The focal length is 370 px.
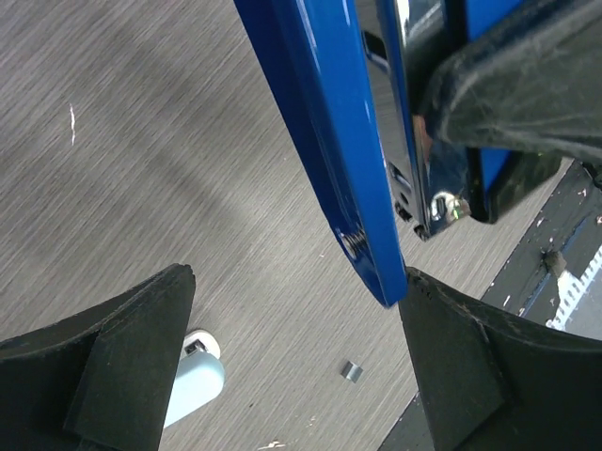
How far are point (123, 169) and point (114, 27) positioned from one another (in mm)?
93

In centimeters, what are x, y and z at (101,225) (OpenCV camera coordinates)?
(-13.7, -0.2, 25.0)

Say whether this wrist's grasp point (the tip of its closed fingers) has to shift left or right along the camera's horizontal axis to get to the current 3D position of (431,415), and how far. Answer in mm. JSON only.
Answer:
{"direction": "right", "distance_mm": 43}

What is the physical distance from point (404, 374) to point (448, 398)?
279 mm

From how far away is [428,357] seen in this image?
0.377 ft

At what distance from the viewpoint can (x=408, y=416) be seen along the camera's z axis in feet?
1.185

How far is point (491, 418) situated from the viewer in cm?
7.8

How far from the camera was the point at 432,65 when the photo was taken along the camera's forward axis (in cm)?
6.4

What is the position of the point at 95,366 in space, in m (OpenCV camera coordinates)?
(-0.044, 0.030, 0.078)

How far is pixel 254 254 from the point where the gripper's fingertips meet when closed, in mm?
145

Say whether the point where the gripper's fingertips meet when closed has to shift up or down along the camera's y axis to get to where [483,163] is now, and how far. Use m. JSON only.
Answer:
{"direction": "up", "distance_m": 0.032}

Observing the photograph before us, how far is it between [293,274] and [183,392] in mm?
119

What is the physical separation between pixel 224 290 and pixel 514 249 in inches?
12.08

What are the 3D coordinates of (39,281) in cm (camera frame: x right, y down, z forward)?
(-17.2, 3.5, 24.0)

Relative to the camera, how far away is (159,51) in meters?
0.252

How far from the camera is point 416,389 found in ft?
1.186

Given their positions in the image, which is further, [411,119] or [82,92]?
[82,92]

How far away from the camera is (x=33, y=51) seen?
22.7 centimetres

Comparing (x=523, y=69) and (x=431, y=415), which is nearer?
(x=523, y=69)

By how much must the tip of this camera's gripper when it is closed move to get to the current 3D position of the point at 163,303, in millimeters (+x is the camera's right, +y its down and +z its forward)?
(-40, 6, -33)

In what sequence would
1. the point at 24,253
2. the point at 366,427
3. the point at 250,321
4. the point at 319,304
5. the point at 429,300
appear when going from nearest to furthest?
the point at 429,300
the point at 24,253
the point at 250,321
the point at 319,304
the point at 366,427

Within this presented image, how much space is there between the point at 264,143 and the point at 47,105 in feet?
0.471

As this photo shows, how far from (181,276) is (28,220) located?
0.553ft

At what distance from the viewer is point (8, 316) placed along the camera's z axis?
0.775 feet

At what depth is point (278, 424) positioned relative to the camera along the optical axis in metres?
0.312

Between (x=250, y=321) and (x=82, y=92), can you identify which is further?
(x=250, y=321)

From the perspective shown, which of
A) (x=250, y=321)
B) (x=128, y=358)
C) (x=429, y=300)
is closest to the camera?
(x=128, y=358)
